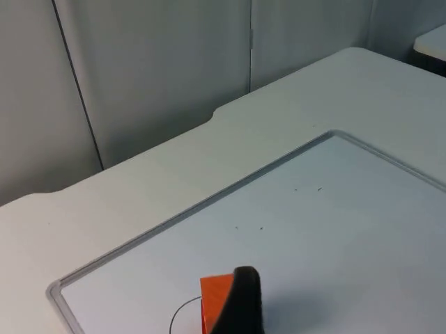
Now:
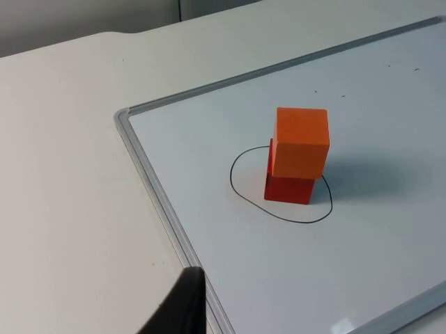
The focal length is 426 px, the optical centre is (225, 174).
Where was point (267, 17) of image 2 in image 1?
[184, 153]
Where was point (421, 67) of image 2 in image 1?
[325, 184]
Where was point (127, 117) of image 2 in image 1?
[59, 290]
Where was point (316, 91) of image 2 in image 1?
[238, 226]
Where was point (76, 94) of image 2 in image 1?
[4, 272]
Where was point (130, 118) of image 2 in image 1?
[62, 291]
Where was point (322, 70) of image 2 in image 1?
[240, 202]
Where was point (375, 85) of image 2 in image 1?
[289, 210]
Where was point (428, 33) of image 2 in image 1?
[325, 149]
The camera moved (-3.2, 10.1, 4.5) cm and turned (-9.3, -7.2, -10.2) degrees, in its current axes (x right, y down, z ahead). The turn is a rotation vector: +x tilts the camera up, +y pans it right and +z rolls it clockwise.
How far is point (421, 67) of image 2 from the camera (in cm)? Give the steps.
Same point in image 1: (325, 184)
Lens distortion: small
Corrected for the turn = (325, 184) rotated by (9.3, 7.2, 10.2) degrees = (387, 137)
Shift in y = 137 - 67 = 70 px
Pixels from centre = 137 - 174 = -37 px
Depth = (focal length · move down - pixels from centre · move ahead) / shift = (426 · 10.1 - (-37) · 4.5) / 70 = (4302.6 - (-166.5)) / 70 = 4469.1 / 70 = 63.8 cm
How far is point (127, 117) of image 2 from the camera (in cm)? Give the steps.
Same point in image 1: (59, 290)
Lens distortion: small
Corrected for the turn = (59, 290) rotated by (9.3, 7.2, 10.2) degrees = (111, 191)
Shift in y = 191 - 117 = 74 px
Pixels from centre = 191 - 174 = 17 px
Depth = (focal length · move down - pixels from centre · move ahead) / shift = (426 · 10.1 - 17 · 4.5) / 74 = (4302.6 - 76.5) / 74 = 4226.1 / 74 = 57.1 cm
